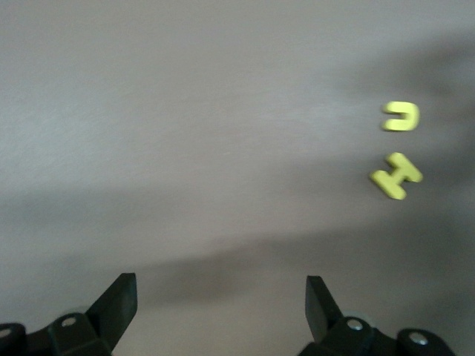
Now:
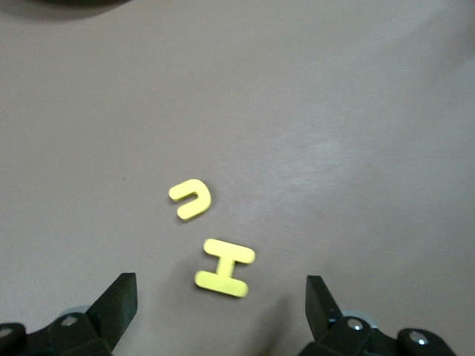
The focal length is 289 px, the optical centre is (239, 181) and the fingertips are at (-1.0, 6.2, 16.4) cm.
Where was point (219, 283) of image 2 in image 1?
[390, 184]
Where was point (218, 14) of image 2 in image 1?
out of view
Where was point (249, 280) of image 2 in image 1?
[409, 192]
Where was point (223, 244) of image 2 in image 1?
[404, 161]
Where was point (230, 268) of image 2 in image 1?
[400, 180]
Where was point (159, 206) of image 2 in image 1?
[371, 110]
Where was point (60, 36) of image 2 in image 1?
out of view
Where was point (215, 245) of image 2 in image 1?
[398, 158]
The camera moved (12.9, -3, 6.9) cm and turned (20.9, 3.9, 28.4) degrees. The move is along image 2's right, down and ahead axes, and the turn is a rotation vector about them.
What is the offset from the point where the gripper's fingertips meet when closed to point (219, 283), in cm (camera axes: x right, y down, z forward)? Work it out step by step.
Same point in image 1: (390, 184)
Lens distortion: small
Without the rotation = (390, 184) rotated by (-20.9, -3.9, -28.4) degrees = (379, 218)
Parallax in x = 379 − 219 = 160 px
Pixels from centre = 379 − 239 = 140 px
Depth = (focal length × move right − pixels from centre × move ahead) ÷ parallax = (289 × 12.9 − 140 × 6.9) ÷ 160 = (3728.1 − 966) ÷ 160 = 2762.1 ÷ 160 = 17.3 cm
Right of the camera = (x − centre x) × depth ÷ focal length = (219 − 239) × 17.3 ÷ 289 = -1.2 cm
Down from the camera = (y − centre y) × depth ÷ focal length = (283 − 181) × 17.3 ÷ 289 = 6.1 cm
Offset = (right, down, depth) − fingertips = (-1.2, 6.1, 17.3) − (-1.0, 6.2, 16.4) = (-0.2, -0.1, 0.9) cm
If I closed now, would that point be between the fingertips? maybe
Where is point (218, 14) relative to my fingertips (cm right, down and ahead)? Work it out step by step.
Same point in image 1: out of view, so can't triangulate
Depth by eye ≈ 24.9 cm
Right of the camera = (x − centre x) × depth ÷ focal length = (218 − 239) × 24.9 ÷ 289 = -1.8 cm
Down from the camera = (y − centre y) × depth ÷ focal length = (14 − 181) × 24.9 ÷ 289 = -14.4 cm
Offset = (right, down, depth) − fingertips = (-1.8, -14.4, 24.9) − (-1.0, 6.2, 16.4) = (-0.8, -20.6, 8.5) cm
If I closed now, would that point be between the fingertips? no
